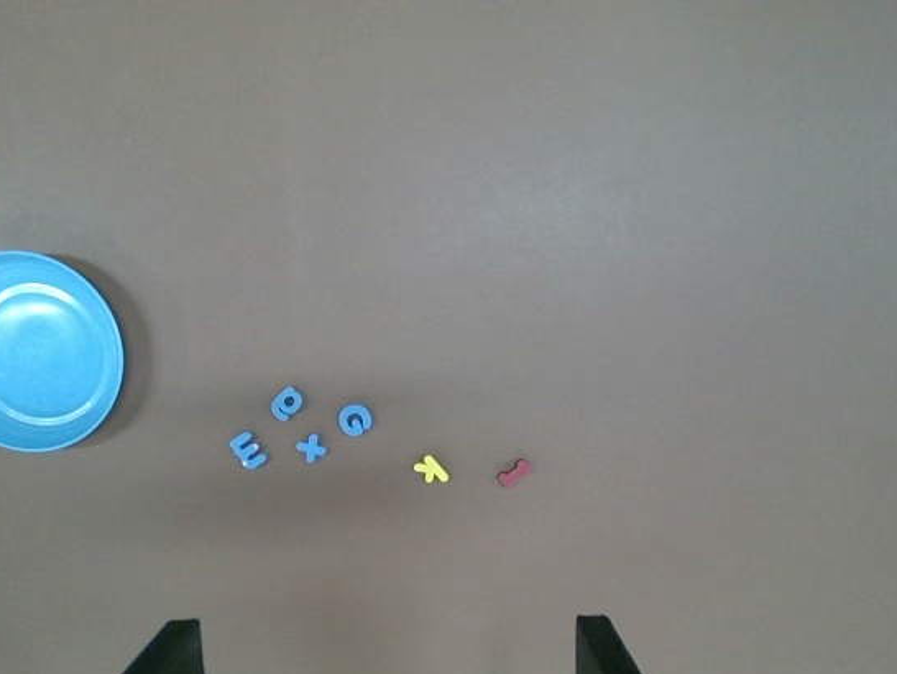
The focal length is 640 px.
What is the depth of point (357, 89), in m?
0.59
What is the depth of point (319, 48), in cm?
58.9
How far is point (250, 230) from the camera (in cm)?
62.0
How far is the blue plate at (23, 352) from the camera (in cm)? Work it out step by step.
True size ≈ 19.6 cm
Edge pixels: (23, 252), (23, 449)
Apparent size = 449 - 252 = 197 px
Distance from the camera = focal length · true size / apparent size = 640 · 19.6 / 197 = 63.7 cm
